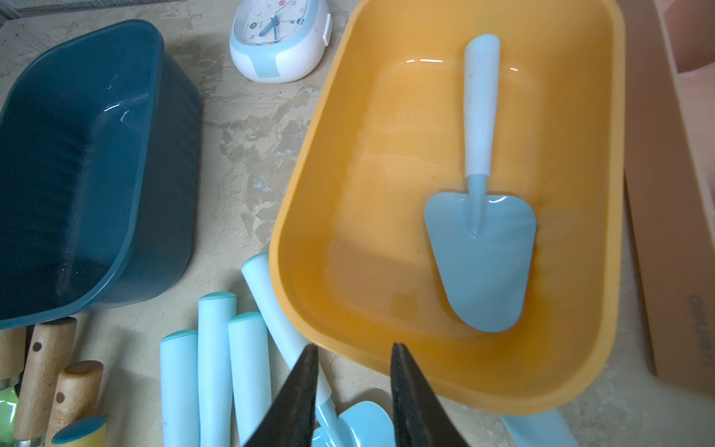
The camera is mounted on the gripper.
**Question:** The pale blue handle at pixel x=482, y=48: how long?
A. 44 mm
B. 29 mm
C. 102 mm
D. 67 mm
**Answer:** C.

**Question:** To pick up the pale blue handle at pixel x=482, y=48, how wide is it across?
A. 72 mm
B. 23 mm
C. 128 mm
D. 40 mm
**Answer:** B.

